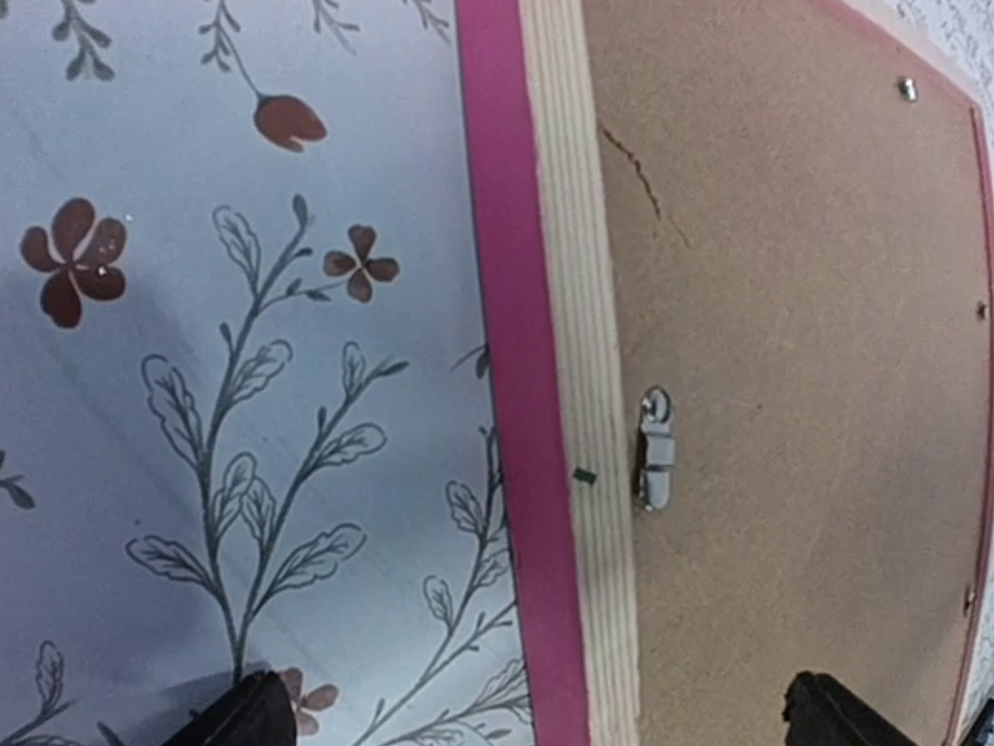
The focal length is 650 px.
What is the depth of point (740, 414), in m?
0.146
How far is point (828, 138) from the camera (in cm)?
16.9
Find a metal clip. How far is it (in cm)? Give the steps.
Location: (658, 444)
Endpoints: (655, 387), (655, 509)
Size in pixels = 509 − 387 = 122 px
True size ≈ 2.5 cm
Depth = focal length × true size / size in pixels = 650 × 2.5 / 122 = 13.3 cm
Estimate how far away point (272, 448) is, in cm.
9.5
